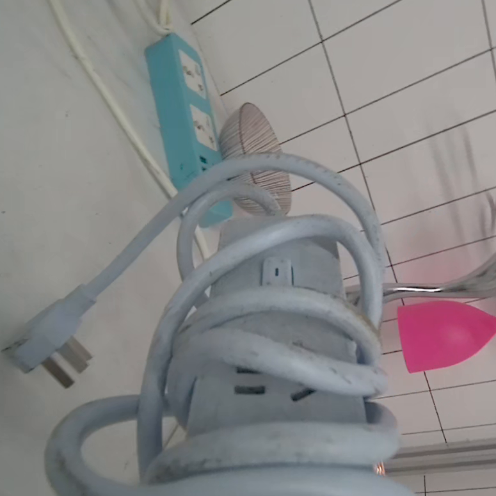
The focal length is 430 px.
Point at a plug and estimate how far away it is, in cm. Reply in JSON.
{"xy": [45, 338], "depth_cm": 23.1}
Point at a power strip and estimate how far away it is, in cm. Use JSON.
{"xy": [173, 61], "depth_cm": 38.2}
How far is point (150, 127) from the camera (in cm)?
37.9
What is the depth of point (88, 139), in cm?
30.7
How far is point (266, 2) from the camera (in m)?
0.473
